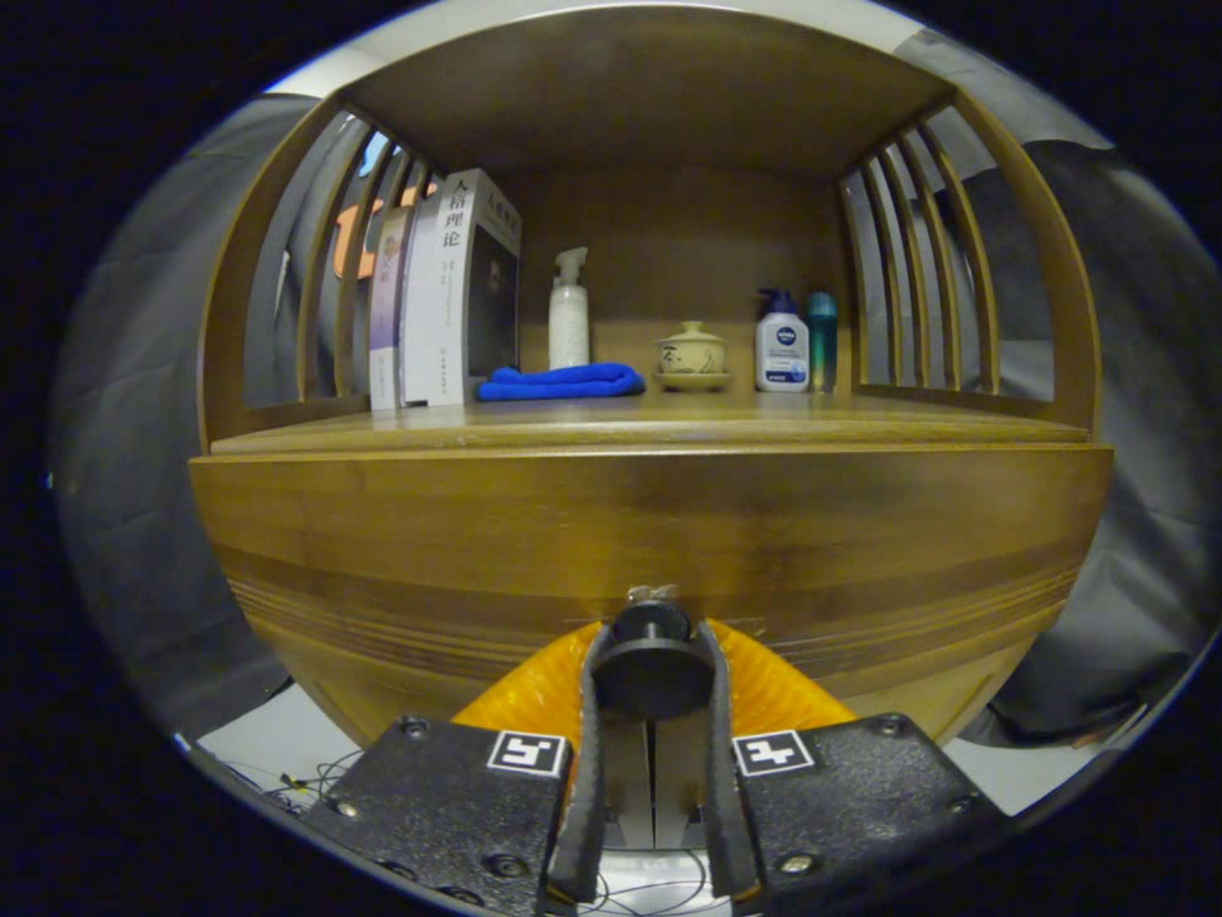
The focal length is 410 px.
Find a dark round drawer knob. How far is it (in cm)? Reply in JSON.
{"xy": [651, 662], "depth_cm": 9.7}
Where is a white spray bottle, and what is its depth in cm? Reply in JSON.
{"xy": [569, 312], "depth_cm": 40.8}
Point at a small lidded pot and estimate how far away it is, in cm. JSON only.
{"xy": [691, 355], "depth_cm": 39.0}
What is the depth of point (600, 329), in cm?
45.3
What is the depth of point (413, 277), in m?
0.280
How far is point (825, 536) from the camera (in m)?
0.133
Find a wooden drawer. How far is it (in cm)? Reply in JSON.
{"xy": [649, 548], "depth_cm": 13.2}
